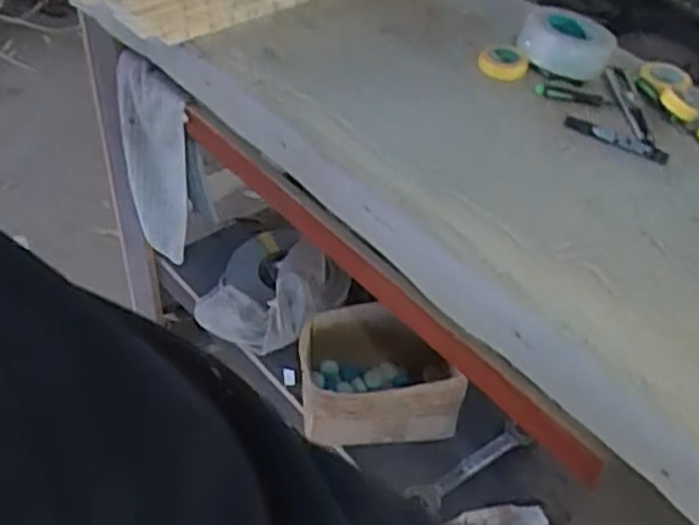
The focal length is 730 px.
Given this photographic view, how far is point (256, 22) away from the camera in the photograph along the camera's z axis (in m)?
1.049

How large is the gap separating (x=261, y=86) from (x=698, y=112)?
0.554m

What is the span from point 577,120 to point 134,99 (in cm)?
70.5

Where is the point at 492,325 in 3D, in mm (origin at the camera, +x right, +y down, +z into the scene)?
(148, 65, 753)

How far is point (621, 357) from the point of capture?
67.4 centimetres

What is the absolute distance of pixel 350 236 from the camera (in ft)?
2.927

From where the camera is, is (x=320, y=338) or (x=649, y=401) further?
(x=320, y=338)

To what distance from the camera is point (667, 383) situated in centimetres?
64.9

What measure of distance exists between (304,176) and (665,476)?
524 mm

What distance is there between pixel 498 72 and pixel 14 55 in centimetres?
176.7

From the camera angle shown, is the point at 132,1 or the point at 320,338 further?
the point at 320,338

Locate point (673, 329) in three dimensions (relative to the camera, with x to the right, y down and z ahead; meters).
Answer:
(0.307, 0.063, 0.681)

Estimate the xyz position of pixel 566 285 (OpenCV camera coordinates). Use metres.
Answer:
(0.216, 0.022, 0.720)

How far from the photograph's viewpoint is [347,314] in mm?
1257

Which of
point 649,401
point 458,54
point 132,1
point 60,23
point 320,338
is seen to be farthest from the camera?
point 60,23

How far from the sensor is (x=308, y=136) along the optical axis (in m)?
0.881

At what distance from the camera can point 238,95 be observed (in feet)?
3.031

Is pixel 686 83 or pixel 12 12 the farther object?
pixel 12 12

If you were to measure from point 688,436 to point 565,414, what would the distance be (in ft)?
0.412

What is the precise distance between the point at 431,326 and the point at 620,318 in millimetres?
231

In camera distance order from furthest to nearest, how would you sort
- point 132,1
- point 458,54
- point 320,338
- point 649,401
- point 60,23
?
point 60,23, point 320,338, point 458,54, point 132,1, point 649,401

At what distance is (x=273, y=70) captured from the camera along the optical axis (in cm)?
94.2

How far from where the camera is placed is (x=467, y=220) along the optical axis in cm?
79.4
